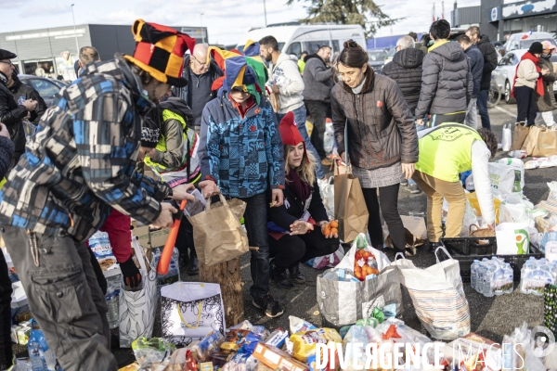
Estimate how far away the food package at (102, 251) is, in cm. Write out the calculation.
Edge pixels: (96, 232), (109, 270)
True span ≈ 34.9 cm
Span in the image = √((109 − 96)² + (270 − 232)²) = 40 px
Focal length ≈ 490 px
Distance = focal length × true span ÷ span in the image = 490 × 34.9 ÷ 40 = 427.5 cm
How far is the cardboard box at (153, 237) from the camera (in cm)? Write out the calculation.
Edge pixels: (132, 232), (167, 236)
True span ≈ 30.4 cm
Span in the image = √((167 − 132)² + (236 − 232)²) = 35 px
Distance = focal length × true span ÷ span in the image = 490 × 30.4 ÷ 35 = 425.6 cm
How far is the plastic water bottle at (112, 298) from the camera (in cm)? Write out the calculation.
Edge pixels: (113, 275), (113, 329)
True span ≈ 38.2 cm
Span in the image = 329 − 275 = 54 px
Distance = focal length × true span ÷ span in the image = 490 × 38.2 ÷ 54 = 346.6 cm
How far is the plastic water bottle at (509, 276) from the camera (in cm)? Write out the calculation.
Edge pixels: (508, 262), (508, 293)
True span ≈ 23.4 cm
Span in the image = 293 − 262 = 31 px
Distance = focal length × true span ÷ span in the image = 490 × 23.4 ÷ 31 = 369.9 cm
